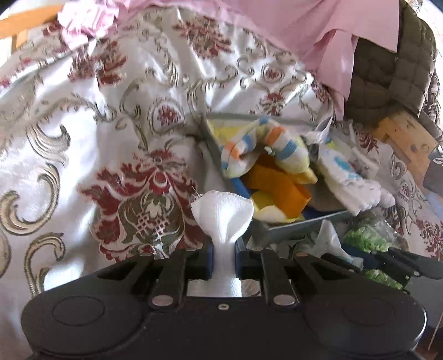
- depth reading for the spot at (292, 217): 22.0 cm
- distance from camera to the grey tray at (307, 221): 19.6 cm
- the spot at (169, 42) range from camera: 35.6 cm
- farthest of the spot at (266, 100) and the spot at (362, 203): the spot at (266, 100)
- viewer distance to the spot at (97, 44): 31.1 cm
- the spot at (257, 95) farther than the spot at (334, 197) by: 17.0 cm
